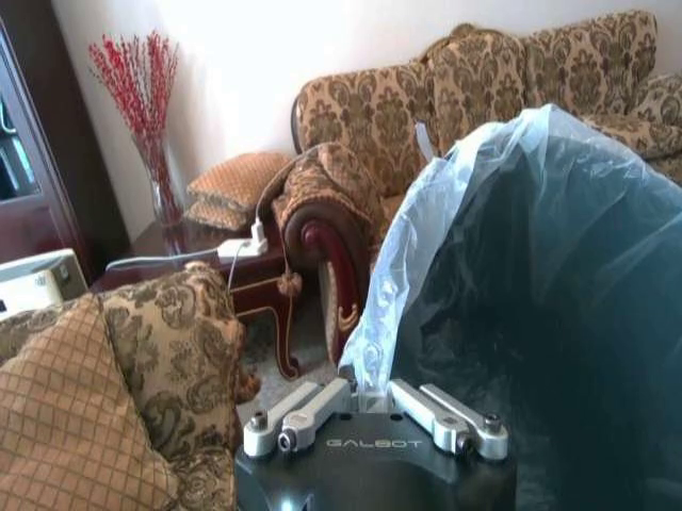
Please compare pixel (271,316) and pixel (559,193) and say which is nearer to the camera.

Pixel (559,193).

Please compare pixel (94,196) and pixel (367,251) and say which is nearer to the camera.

Pixel (367,251).

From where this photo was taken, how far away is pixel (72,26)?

Approximately 1.79 m.

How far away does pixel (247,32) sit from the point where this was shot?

Approximately 1.91 m.

